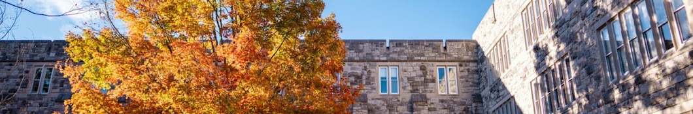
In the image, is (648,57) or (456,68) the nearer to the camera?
(648,57)

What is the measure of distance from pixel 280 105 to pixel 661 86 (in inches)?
255

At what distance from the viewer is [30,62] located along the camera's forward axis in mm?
21203

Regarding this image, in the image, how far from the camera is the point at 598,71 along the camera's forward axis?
11602 mm

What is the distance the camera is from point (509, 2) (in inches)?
664

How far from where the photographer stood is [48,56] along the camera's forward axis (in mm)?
21203

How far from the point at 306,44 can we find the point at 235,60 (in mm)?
1678

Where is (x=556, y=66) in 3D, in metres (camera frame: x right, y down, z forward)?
(4.96, 0.22, 13.66)

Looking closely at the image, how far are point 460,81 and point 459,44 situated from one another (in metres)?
1.45

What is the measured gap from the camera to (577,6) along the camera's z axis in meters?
12.5

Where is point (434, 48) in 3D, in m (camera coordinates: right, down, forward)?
(3.21, -0.31, 21.09)

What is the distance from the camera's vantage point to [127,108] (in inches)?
404

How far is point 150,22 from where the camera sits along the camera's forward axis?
11172 mm

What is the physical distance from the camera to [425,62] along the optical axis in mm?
20828

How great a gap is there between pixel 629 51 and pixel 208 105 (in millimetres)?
7555

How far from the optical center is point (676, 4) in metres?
9.29

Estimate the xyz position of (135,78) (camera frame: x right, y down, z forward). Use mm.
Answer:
(-3867, 394, 10555)

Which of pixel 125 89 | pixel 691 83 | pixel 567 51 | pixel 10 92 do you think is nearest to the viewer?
pixel 691 83

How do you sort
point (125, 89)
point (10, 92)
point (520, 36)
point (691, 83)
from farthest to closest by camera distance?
1. point (10, 92)
2. point (520, 36)
3. point (125, 89)
4. point (691, 83)

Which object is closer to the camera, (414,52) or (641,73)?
(641,73)

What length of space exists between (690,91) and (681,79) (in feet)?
0.93

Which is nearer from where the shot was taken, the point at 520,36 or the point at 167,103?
the point at 167,103

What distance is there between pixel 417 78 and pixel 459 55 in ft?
5.95
